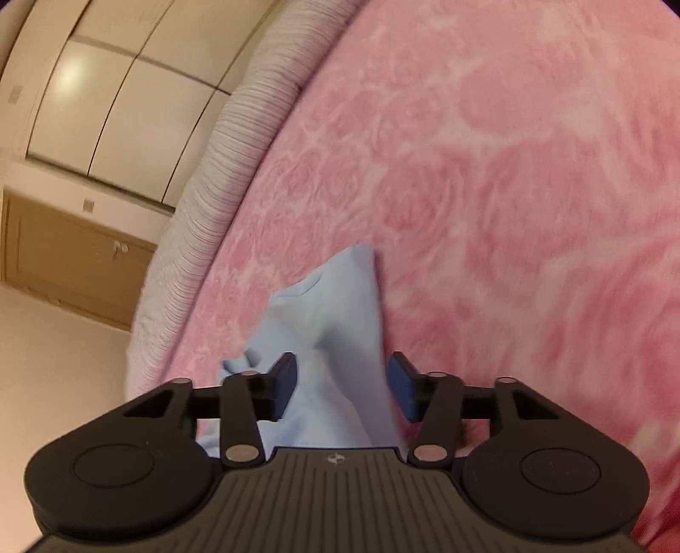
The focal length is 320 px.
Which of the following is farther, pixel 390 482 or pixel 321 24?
pixel 321 24

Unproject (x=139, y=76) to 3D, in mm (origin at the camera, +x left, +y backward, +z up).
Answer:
(1229, -1345, 1316)

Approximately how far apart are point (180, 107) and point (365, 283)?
2010 millimetres

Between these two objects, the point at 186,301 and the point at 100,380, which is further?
the point at 100,380

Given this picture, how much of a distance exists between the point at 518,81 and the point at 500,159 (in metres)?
0.08

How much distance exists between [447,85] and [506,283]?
228 millimetres

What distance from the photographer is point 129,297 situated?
7.007ft

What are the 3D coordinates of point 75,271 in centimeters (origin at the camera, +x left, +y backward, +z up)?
(203.4, -184.3, 14.5)

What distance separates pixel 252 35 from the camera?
1.45 m

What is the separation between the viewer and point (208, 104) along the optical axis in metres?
1.63

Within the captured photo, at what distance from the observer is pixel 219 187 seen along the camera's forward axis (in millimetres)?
755

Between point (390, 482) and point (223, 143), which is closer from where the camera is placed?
point (390, 482)

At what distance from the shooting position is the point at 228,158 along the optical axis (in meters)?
0.73

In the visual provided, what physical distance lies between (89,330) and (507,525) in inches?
113.87

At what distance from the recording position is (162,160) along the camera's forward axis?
5.654 feet

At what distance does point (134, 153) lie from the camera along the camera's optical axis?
5.297 ft

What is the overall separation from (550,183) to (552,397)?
123 millimetres

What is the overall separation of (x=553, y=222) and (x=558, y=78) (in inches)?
4.97

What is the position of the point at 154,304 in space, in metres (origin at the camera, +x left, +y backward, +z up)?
(0.629, -0.960, -0.048)

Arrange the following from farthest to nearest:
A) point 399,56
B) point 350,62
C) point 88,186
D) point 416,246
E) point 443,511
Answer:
1. point 88,186
2. point 350,62
3. point 399,56
4. point 416,246
5. point 443,511

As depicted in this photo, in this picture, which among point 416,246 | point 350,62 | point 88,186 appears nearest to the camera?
point 416,246

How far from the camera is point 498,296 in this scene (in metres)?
0.17

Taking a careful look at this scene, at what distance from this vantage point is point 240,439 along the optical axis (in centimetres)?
6.2
